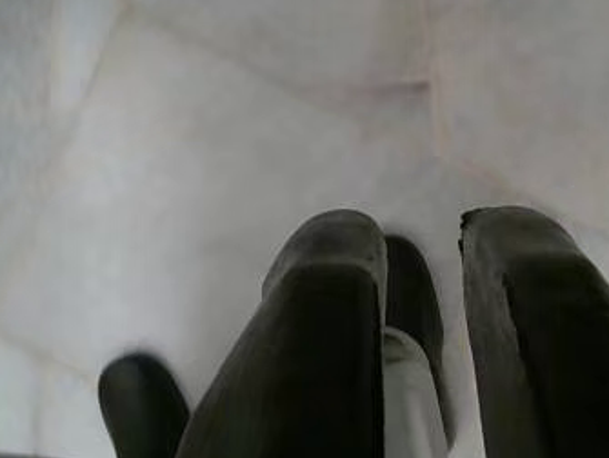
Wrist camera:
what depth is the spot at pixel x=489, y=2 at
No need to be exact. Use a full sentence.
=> The camera sees the spot at pixel x=489, y=2 at a depth of 610 mm.
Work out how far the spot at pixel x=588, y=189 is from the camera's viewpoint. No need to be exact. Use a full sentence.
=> In this image, the depth of the spot at pixel x=588, y=189 is roughly 608 mm.
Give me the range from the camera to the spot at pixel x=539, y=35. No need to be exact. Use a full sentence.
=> In this image, the depth of the spot at pixel x=539, y=35 is roughly 605 mm.
